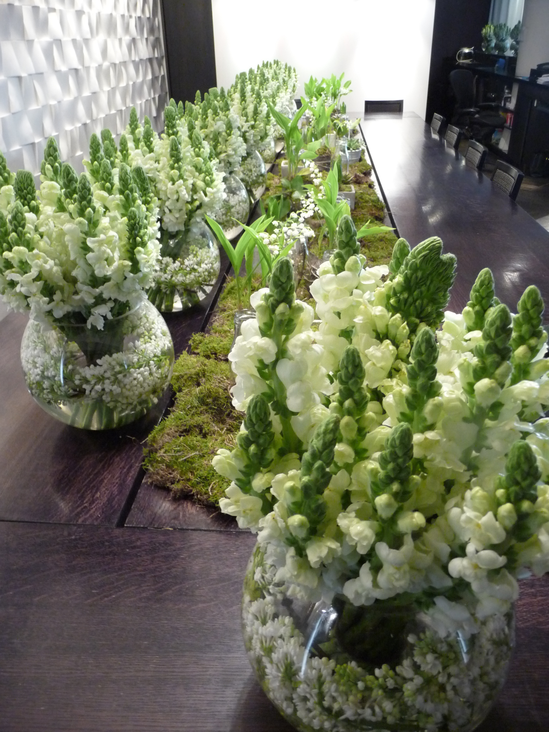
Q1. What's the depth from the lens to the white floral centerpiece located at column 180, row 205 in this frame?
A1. around 1.69 metres

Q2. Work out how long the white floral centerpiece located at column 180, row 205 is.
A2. around 0.36 metres

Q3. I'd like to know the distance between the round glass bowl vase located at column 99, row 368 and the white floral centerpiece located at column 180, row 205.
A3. around 0.44 metres

